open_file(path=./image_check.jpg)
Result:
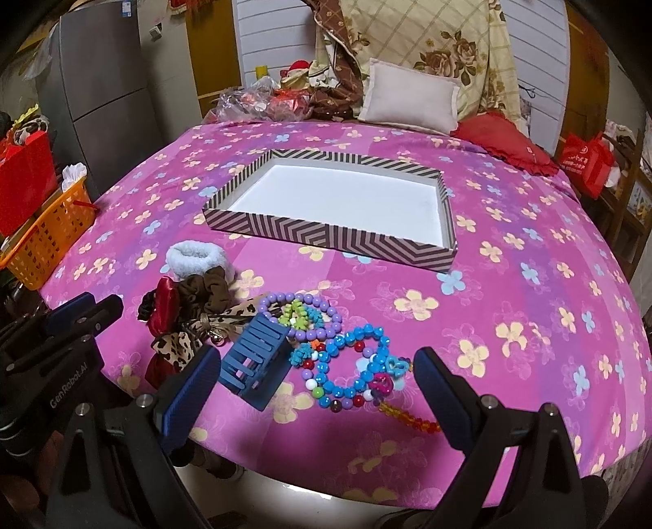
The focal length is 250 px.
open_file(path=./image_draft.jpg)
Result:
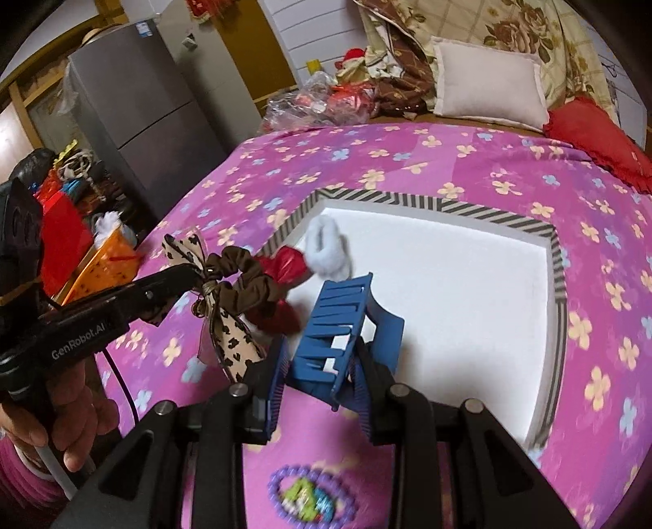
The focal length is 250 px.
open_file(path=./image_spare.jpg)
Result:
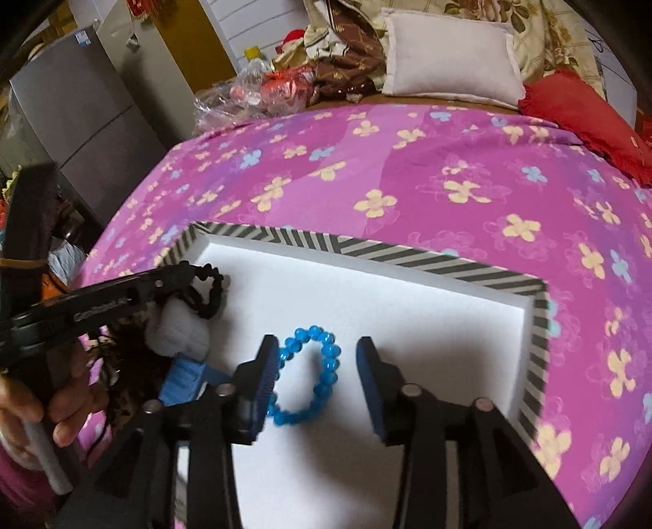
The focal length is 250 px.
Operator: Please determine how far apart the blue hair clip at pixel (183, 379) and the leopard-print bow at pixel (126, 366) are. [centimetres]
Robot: A string stretched from the blue hair clip at pixel (183, 379) to the leopard-print bow at pixel (126, 366) would measure 8.1 centimeters.
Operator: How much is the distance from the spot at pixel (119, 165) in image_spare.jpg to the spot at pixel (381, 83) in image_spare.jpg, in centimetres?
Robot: A straight line from the spot at pixel (119, 165) in image_spare.jpg to the spot at pixel (381, 83) in image_spare.jpg would be 122.9 centimeters long.
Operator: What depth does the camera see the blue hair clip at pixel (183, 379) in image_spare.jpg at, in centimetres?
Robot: From where the picture was taken, the blue hair clip at pixel (183, 379) in image_spare.jpg is about 13.0 centimeters away.
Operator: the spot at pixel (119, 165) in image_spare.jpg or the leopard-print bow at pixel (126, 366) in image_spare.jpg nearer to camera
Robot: Comparing how far the spot at pixel (119, 165) in image_spare.jpg and the leopard-print bow at pixel (126, 366) in image_spare.jpg are from the camera, the nearer is the leopard-print bow at pixel (126, 366) in image_spare.jpg.
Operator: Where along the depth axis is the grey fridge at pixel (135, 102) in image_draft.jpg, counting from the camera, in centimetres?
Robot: Looking through the camera, the grey fridge at pixel (135, 102) in image_draft.jpg is about 76.2 centimeters away.
